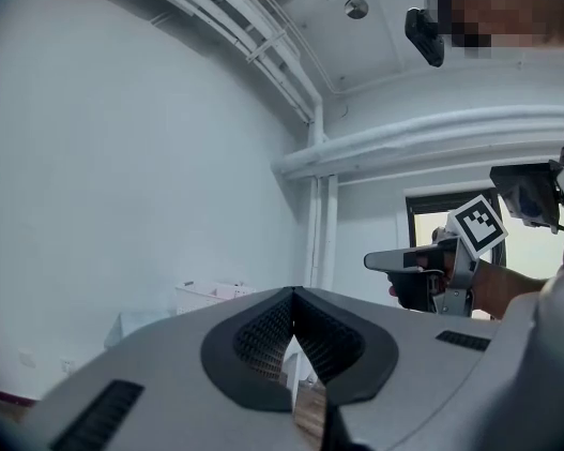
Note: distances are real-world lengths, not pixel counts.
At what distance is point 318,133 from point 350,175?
58.3 centimetres

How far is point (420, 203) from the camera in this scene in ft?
4.02

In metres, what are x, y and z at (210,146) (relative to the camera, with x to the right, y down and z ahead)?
(-0.534, -0.570, 1.052)

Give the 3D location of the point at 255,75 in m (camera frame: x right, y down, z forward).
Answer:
(-0.325, -1.648, 1.350)

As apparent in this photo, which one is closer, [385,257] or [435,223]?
[385,257]

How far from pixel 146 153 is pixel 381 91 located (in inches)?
92.49

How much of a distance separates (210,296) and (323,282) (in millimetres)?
976

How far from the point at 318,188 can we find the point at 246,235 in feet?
2.73

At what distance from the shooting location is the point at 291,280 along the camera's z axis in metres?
1.78

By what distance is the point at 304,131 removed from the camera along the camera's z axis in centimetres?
209.5

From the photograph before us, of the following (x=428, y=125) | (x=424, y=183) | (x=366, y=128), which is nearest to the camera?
(x=428, y=125)

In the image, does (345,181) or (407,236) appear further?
(345,181)

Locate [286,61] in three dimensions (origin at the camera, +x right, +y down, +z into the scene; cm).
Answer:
(1.6, -143.3, 100.9)

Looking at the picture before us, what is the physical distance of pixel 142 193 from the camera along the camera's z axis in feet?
2.42

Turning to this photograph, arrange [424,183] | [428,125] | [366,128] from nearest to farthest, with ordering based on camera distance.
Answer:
[428,125] → [424,183] → [366,128]

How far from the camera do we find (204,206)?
3.424ft

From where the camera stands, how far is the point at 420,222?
1.27 m

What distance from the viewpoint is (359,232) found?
1436mm

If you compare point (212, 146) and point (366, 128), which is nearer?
point (212, 146)

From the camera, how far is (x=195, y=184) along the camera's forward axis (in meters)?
0.99

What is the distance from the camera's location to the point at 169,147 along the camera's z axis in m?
0.83

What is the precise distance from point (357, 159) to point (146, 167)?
59.64 inches

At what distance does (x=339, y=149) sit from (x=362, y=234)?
801 millimetres
